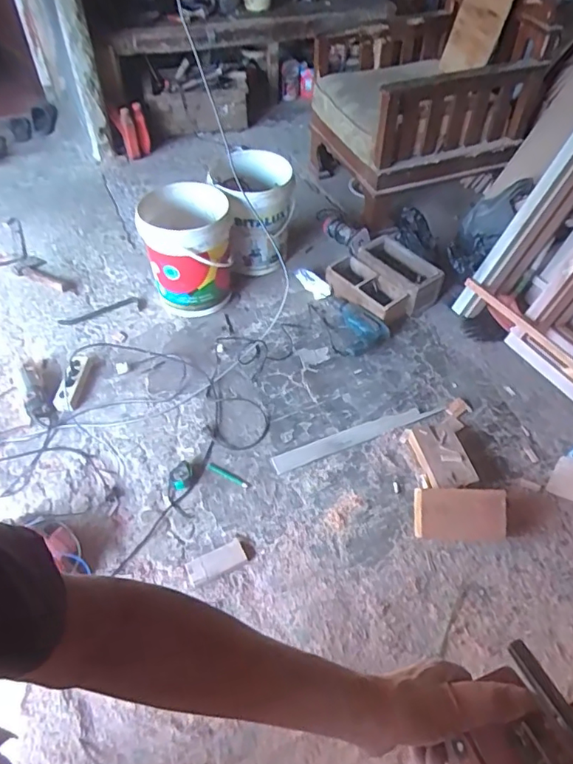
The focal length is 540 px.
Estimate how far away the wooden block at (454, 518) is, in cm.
137.3
